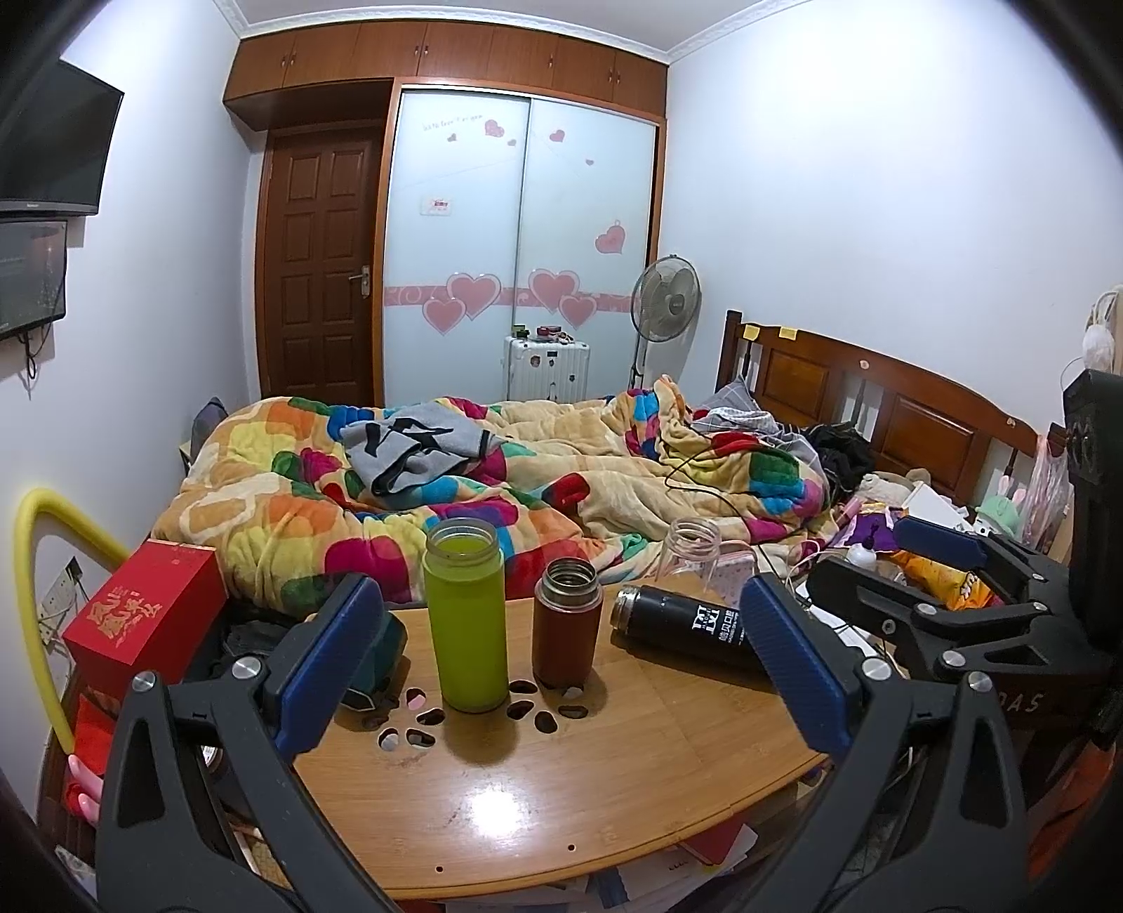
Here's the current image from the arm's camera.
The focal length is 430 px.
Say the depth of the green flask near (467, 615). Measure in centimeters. 30.2 centimeters.
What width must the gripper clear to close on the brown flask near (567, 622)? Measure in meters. 0.058 meters.
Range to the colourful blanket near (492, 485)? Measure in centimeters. 86.6 centimeters.
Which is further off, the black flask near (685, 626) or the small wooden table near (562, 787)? The black flask.
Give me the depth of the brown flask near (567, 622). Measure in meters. 0.346 meters.
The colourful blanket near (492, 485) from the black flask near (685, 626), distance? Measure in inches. 21.4 inches.
